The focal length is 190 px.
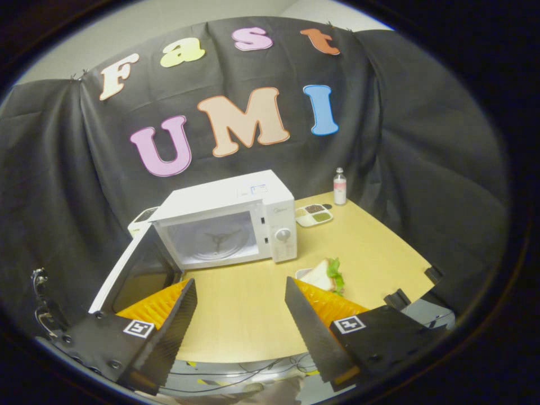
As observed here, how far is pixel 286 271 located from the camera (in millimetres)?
521

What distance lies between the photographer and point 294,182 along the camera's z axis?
2.996 feet

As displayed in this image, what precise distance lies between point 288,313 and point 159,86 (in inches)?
43.10

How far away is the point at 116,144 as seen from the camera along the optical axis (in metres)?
0.611

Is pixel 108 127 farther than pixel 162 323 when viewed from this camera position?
Yes

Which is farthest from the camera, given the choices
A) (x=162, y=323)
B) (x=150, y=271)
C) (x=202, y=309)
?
(x=202, y=309)

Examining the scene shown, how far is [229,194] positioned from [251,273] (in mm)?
295

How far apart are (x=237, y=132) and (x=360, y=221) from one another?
26.90 inches

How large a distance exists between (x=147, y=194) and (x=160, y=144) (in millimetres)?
311

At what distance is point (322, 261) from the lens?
418 millimetres

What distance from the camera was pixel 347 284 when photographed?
1.394 ft

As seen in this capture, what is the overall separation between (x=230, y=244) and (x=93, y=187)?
0.845 m

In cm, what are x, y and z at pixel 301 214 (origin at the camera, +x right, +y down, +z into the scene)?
(14.7, 5.9, 81.8)

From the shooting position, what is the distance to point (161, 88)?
1.814 feet

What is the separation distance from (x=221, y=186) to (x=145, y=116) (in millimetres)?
556

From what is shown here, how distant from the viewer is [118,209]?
0.728 m

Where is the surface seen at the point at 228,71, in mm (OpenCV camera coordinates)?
(-153, -684, 597)

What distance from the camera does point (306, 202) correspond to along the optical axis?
92.0 cm

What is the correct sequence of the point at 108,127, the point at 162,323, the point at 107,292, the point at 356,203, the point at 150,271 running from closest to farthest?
the point at 162,323 < the point at 107,292 < the point at 150,271 < the point at 108,127 < the point at 356,203

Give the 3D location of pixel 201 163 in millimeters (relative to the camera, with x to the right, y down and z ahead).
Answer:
(-311, -207, 768)

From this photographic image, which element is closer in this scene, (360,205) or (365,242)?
(365,242)

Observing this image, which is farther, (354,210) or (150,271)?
(354,210)

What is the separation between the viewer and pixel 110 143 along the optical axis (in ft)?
1.949
